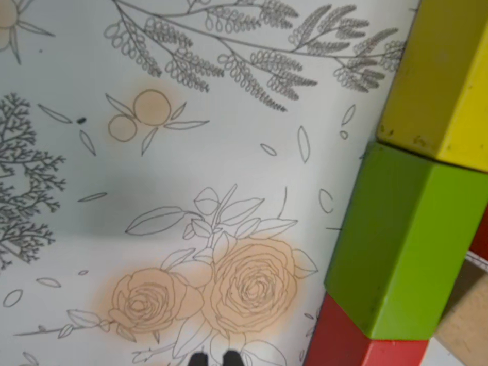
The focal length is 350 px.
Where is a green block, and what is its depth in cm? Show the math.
Position in the image: (419, 200)
Endpoints: (373, 338), (432, 161)
Apparent size = sqrt((432 - 373)^2 + (338 - 161)^2) = 187 px
Actual size ≈ 6.0 cm
Distance = focal length * actual size / apparent size = 350 * 6.0 / 187 = 11.2 cm
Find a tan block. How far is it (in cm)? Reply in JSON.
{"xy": [484, 333], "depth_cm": 13.7}
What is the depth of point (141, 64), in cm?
10.6
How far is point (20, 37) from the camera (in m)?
0.096
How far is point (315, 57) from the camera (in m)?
0.118
